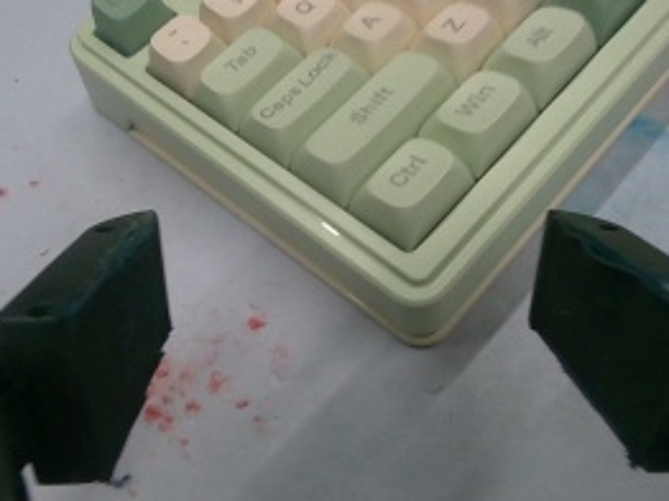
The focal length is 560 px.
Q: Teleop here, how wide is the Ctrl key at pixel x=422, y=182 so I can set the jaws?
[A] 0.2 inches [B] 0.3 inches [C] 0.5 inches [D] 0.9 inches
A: D
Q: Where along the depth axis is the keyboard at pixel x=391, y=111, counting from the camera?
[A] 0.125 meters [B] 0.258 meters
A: A
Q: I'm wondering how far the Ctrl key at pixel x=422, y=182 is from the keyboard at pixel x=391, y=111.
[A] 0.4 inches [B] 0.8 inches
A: B
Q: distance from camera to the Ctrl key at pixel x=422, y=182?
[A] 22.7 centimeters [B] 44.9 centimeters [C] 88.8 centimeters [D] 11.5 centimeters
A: D
